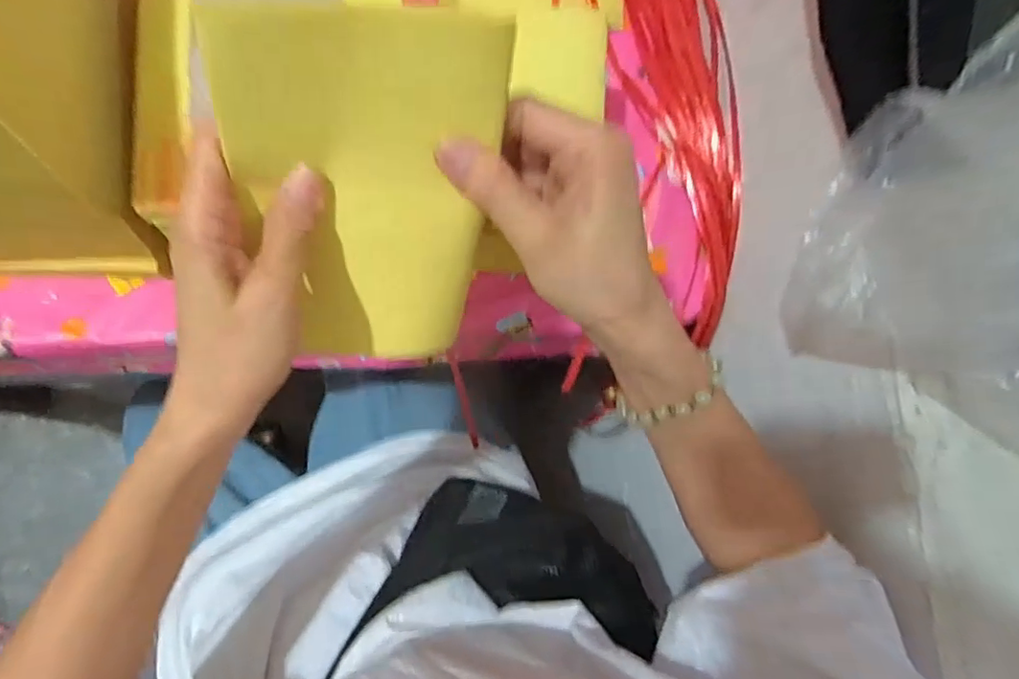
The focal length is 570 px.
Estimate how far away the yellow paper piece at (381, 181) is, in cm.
25.4
